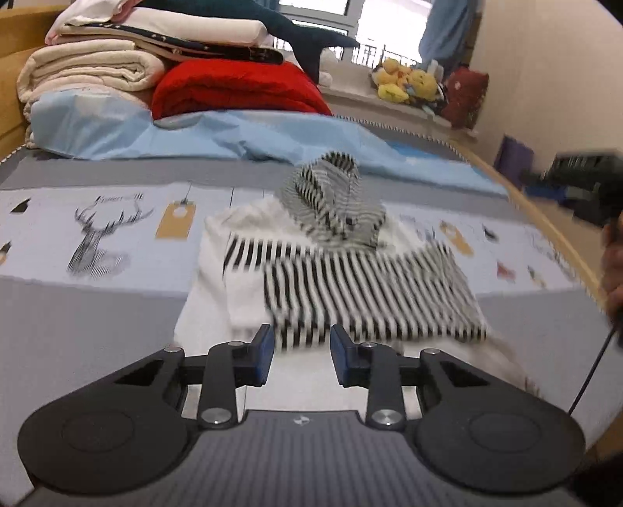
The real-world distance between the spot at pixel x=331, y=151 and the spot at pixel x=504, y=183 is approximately 83.0 cm.
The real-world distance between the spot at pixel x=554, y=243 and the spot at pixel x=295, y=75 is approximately 105.7 cm.
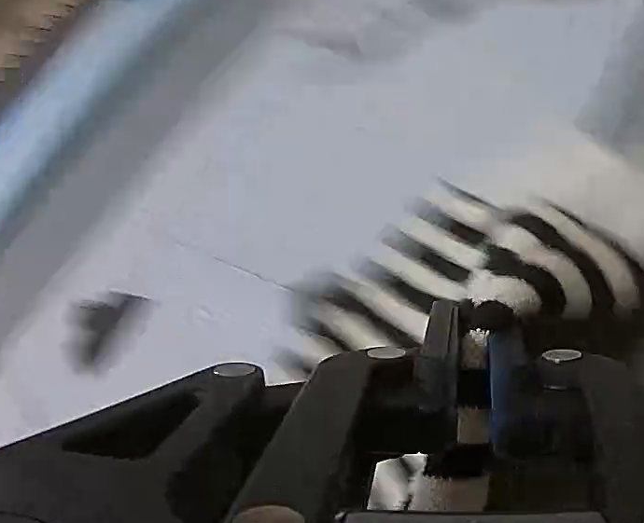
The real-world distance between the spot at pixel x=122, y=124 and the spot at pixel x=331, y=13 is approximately 22.8 cm.
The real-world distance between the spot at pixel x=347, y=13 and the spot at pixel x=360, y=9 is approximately 1.4 cm.
